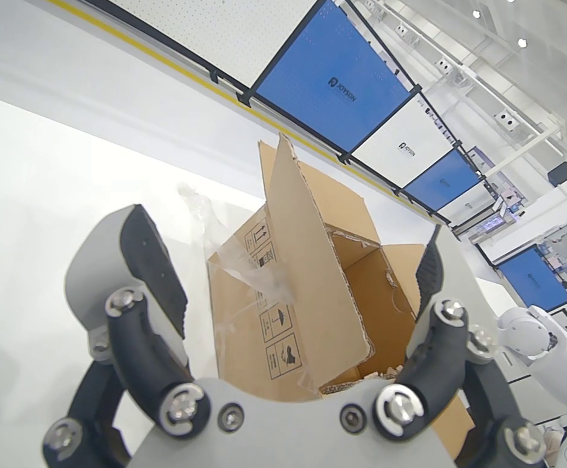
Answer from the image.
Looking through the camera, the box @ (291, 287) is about 0.30 metres away.
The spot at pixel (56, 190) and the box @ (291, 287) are 0.34 metres apart.
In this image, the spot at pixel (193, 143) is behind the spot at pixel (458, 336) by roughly 1.63 metres.
